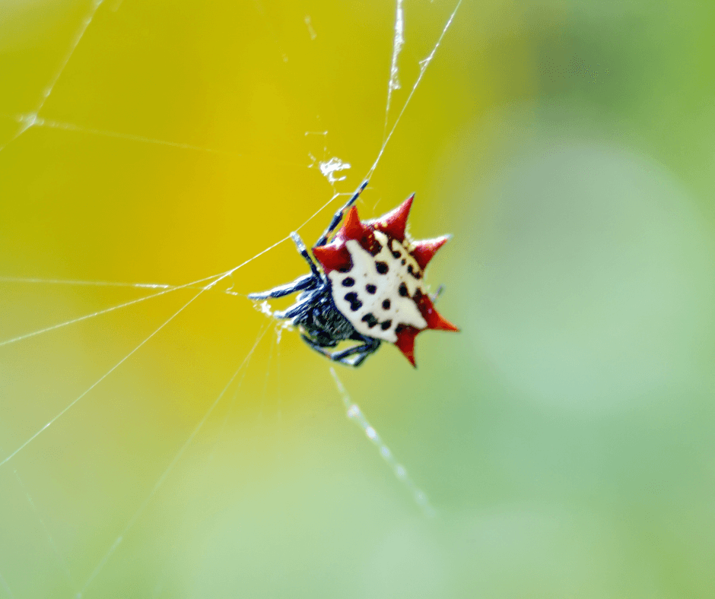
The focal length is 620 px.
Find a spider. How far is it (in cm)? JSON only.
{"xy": [363, 286], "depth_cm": 3.8}
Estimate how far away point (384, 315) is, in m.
0.039
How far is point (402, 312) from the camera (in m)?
0.039
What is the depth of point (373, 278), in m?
0.038
